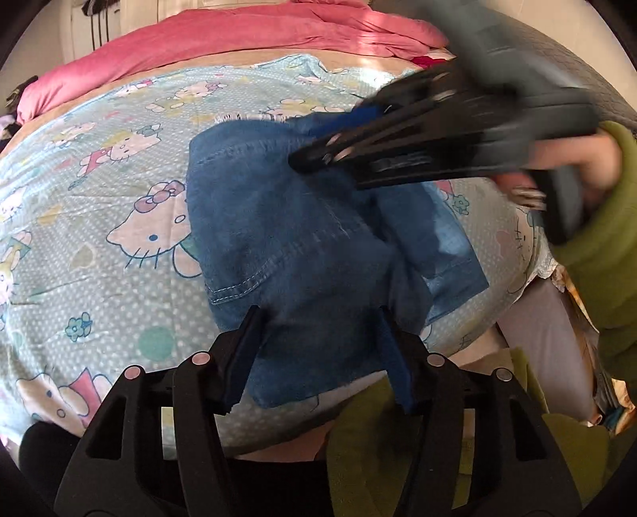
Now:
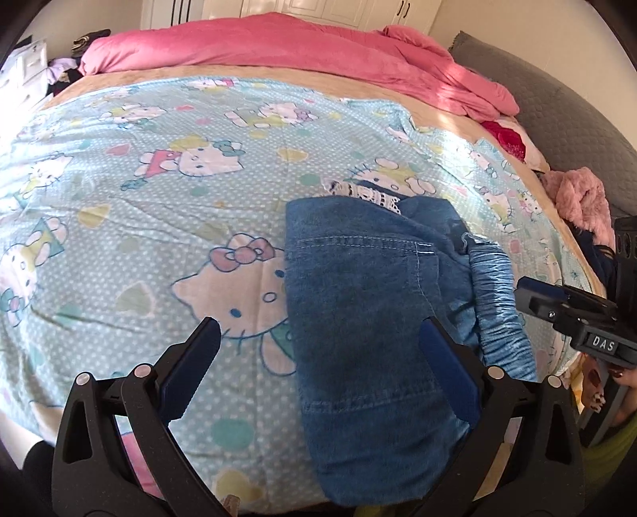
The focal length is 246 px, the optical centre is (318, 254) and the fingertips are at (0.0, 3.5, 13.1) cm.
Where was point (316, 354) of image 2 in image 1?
[212, 246]
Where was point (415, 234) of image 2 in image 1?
[300, 134]
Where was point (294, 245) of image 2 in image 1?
[191, 167]
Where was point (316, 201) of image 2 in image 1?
[207, 134]
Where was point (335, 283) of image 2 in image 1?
[224, 185]
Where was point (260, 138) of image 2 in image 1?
[175, 115]
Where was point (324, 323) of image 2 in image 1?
[216, 218]
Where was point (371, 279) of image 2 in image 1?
[256, 176]
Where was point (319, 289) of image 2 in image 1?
[211, 193]
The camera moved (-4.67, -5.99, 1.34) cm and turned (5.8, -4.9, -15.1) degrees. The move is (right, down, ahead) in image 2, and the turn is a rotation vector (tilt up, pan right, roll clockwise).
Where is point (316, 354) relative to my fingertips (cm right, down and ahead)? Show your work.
Same point in image 1: (212, 246)
Lens distortion: too large to triangulate
Depth ≈ 11.7 cm
Right of the camera ≈ -0.1 cm
Down from the camera ≈ 5.1 cm
Offset = (right, down, depth) - fingertips = (-0.1, 5.1, 11.7) - (0.0, 3.5, 13.1) = (-0.1, 1.6, -1.4) cm
Between the fingers? maybe
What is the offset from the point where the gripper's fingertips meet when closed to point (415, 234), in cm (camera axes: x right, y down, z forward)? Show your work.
Same point in image 1: (300, 134)
Lens distortion: too large to triangulate
Depth ≈ 16.0 cm
Right of the camera ≈ 6.7 cm
Down from the camera ≈ -1.4 cm
Offset = (right, down, depth) - fingertips = (6.7, -1.4, 16.0) - (0.0, 3.5, 13.1) = (6.7, -4.9, 2.9) cm
Between the fingers? no
